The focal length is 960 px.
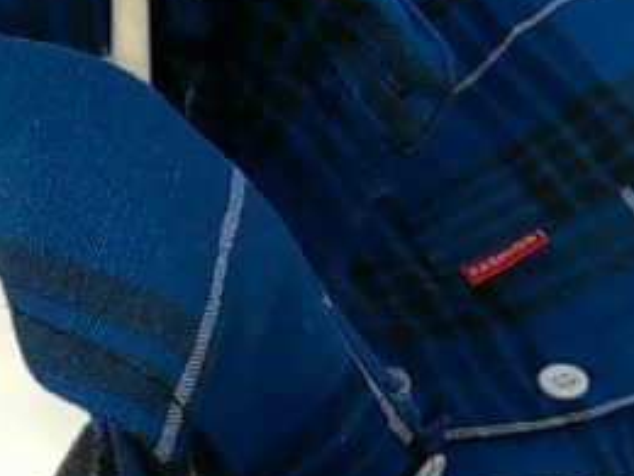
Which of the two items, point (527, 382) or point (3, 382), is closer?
point (527, 382)

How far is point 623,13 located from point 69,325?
25.9 centimetres

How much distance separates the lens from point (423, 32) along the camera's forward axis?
0.202 metres

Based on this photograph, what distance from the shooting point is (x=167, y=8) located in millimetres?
204

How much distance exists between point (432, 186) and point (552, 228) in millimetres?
39

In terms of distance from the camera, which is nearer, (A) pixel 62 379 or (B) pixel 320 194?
(A) pixel 62 379

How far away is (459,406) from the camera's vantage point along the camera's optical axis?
0.274m

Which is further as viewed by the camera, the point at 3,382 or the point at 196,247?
the point at 3,382

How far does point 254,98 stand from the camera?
0.220m

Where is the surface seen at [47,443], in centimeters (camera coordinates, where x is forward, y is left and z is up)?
(35.7, 10.4, -8.0)

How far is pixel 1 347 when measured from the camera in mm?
373

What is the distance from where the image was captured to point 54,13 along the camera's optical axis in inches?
7.32

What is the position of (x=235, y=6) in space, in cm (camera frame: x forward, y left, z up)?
(20.9, 1.8, 4.9)

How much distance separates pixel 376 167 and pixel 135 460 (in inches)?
4.81

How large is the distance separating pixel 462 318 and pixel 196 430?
0.575 feet

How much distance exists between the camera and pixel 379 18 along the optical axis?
19.8cm

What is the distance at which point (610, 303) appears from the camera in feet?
0.944

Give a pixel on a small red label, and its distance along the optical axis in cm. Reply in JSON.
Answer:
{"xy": [505, 255], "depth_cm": 30.1}
